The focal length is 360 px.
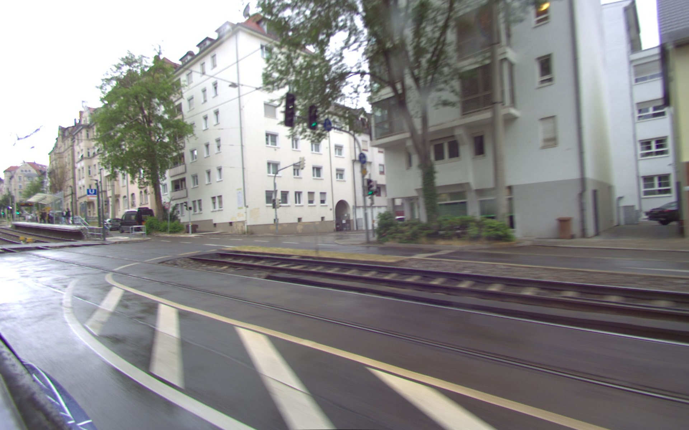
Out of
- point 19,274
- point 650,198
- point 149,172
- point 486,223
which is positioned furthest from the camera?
point 149,172

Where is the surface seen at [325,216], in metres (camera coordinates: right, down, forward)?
(-1.48, 0.25, 39.04)

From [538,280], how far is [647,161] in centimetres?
3411

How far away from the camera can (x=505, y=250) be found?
13.1 m

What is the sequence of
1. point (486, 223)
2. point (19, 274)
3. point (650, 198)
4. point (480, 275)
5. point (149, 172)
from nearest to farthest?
point (480, 275) < point (19, 274) < point (486, 223) < point (650, 198) < point (149, 172)

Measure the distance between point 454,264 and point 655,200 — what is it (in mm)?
32765

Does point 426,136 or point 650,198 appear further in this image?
point 650,198

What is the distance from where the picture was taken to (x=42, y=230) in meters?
42.6

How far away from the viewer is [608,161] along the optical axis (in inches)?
839

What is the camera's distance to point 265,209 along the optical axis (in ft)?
109

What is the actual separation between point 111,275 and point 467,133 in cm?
1608

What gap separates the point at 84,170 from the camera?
215ft

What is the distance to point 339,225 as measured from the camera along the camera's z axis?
140 ft

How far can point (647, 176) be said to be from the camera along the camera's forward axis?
32.0 metres

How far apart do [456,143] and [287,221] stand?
60.6 feet

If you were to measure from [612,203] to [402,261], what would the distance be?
18.2m

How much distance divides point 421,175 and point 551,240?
7.36 metres

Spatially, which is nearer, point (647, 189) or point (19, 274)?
point (19, 274)

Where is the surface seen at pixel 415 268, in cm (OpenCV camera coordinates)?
(188, 131, 888)

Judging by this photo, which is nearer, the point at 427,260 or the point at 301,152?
the point at 427,260

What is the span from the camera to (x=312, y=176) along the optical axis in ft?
125

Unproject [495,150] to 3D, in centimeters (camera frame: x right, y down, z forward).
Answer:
(762, -301, 1752)

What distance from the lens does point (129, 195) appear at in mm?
52880
